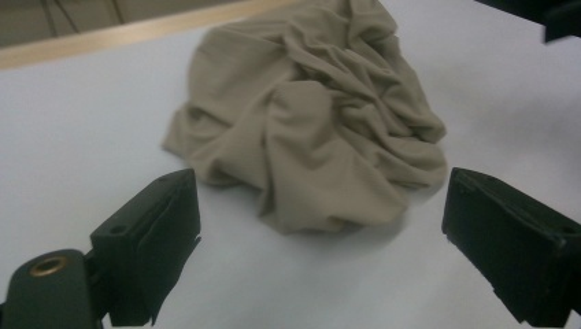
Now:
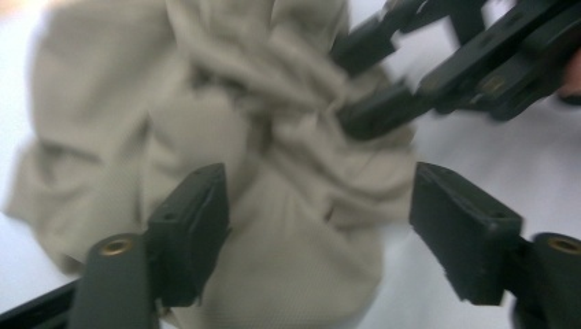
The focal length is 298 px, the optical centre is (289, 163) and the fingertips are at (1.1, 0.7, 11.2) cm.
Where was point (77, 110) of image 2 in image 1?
[215, 90]
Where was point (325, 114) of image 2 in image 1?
[379, 104]
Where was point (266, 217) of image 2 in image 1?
[336, 160]
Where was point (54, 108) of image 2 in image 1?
[200, 88]
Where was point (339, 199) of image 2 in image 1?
[384, 156]
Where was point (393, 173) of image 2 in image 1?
[422, 150]
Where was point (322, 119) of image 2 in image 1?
[377, 107]
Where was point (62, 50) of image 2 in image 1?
[210, 54]
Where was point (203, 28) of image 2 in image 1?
[304, 44]
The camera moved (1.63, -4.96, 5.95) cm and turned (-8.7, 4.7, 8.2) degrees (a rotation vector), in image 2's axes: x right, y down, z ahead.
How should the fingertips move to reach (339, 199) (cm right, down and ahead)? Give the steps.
Same point in image 1: (384, 156)
Lens distortion: small
With the camera's turn undone = (384, 156) rotated by (8.7, -4.7, -8.2) degrees = (354, 99)
Parallax in y = 99 - 199 = -100 px
Pixels from centre = 99 - 163 = -64 px
Depth = (focal length * move down - pixels from centre * move ahead) / parallax = (298 * (-4.96) - (-64) * 5.95) / (-100) = (-1478.08 - (-380.8)) / (-100) = -1097.28 / (-100) = 11.0 cm
Right of the camera = (x - centre x) * depth / focal length = (339 - 289) * 11.0 / 298 = 1.8 cm
Down from the camera = (y - centre y) * depth / focal length = (199 - 163) * 11.0 / 298 = 1.3 cm
From the fingertips = (right, down, depth) - fingertips = (1.8, 1.3, 11.0) - (1.1, 0.7, 11.2) = (0.7, 0.6, -0.2) cm
Between the fingers? yes
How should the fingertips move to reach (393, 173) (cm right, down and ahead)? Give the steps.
Same point in image 1: (422, 150)
Lens distortion: small
With the camera's turn undone = (422, 150) rotated by (8.7, -4.7, -8.2) degrees = (390, 88)
Parallax in y = 88 - 173 = -85 px
Pixels from centre = 88 - 163 = -75 px
Depth = (focal length * move down - pixels from centre * move ahead) / parallax = (298 * (-4.96) - (-75) * 5.95) / (-85) = (-1478.08 - (-446.25)) / (-85) = -1031.83 / (-85) = 12.1 cm
Right of the camera = (x - centre x) * depth / focal length = (393 - 289) * 12.1 / 298 = 4.2 cm
Down from the camera = (y - centre y) * depth / focal length = (173 - 163) * 12.1 / 298 = 0.4 cm
From the fingertips = (right, down, depth) - fingertips = (4.2, 0.4, 12.1) - (1.1, 0.7, 11.2) = (3.1, -0.3, 0.9) cm
Between the fingers? maybe
